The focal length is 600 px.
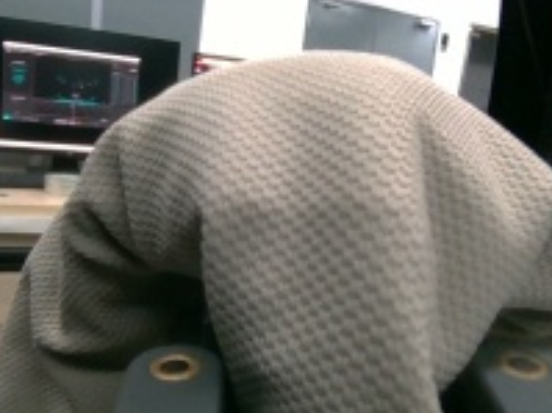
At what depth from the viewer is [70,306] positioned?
9.4cm

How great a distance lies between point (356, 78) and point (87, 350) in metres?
0.059

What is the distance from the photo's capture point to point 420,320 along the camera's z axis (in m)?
0.069

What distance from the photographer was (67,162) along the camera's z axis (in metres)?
1.759

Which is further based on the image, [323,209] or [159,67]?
[159,67]

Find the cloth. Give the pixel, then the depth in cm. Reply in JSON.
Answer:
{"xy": [325, 309], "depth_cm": 7.0}

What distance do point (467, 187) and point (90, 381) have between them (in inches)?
2.67

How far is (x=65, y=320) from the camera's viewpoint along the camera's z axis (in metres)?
0.095

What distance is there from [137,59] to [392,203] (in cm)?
177.8

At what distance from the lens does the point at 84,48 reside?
1678 mm

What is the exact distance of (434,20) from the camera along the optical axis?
5648mm

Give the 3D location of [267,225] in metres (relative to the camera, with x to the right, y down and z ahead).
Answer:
(-0.001, 0.002, 0.073)

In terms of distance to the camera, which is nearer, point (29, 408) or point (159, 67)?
point (29, 408)

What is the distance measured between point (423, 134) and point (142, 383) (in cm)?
4.7

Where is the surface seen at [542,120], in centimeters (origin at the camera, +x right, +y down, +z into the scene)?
(65.3, -21.0, 152.2)

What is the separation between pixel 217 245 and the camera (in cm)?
7.4

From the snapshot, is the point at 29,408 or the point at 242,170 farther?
the point at 29,408

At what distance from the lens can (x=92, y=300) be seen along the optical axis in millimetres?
94
